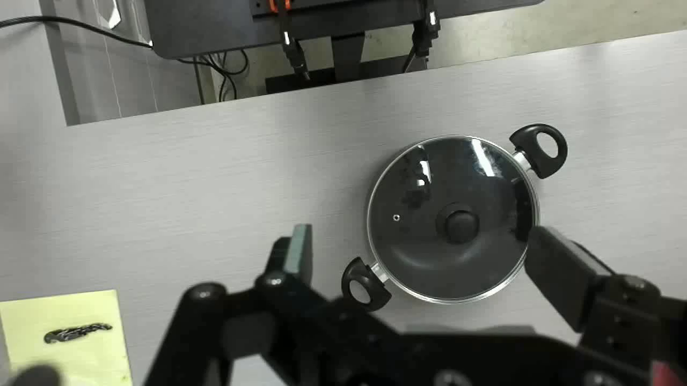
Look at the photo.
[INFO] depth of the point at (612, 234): 0.691 meters.
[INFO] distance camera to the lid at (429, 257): 0.606 meters.
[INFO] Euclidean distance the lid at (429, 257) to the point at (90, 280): 0.620 meters.
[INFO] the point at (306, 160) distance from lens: 0.693 meters.
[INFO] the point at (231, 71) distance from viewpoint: 1.678 meters.
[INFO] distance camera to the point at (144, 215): 0.716 meters.
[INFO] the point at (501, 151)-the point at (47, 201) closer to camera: The point at (501, 151).
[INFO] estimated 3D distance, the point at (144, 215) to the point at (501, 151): 0.612 meters.
